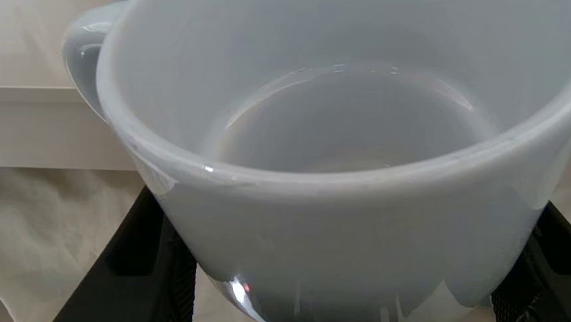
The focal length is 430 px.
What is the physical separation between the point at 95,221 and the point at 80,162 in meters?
0.284

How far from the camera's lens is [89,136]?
15.87 inches

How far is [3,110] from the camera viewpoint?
15.34 inches

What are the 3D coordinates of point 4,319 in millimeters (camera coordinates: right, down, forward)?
(-484, 274, 747)

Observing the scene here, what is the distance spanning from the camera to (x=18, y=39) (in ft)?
1.427

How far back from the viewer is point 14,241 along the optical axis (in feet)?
2.348

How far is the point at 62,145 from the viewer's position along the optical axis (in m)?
0.415

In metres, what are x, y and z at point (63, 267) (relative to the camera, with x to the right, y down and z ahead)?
(-0.372, 0.178, 0.724)

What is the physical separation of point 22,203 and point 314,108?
73.4 centimetres

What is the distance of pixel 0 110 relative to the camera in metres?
0.391

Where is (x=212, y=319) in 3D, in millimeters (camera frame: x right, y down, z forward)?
(-117, 257, 695)

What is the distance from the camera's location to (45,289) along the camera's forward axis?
0.740 meters

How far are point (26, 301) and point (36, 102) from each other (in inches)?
19.50

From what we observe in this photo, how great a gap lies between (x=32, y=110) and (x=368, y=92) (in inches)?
14.18

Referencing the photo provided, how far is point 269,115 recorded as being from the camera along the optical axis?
0.420 feet

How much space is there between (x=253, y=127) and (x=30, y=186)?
0.722 metres

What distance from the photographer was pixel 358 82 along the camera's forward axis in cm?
12.8
